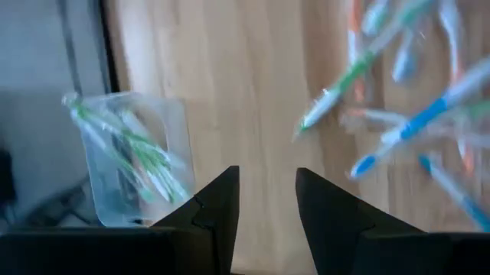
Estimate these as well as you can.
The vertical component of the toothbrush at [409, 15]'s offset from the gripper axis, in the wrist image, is 90 millimetres up.
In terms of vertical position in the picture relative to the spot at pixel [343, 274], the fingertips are further up.
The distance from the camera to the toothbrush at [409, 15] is 259 millimetres.
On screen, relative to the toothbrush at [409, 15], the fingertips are lower.
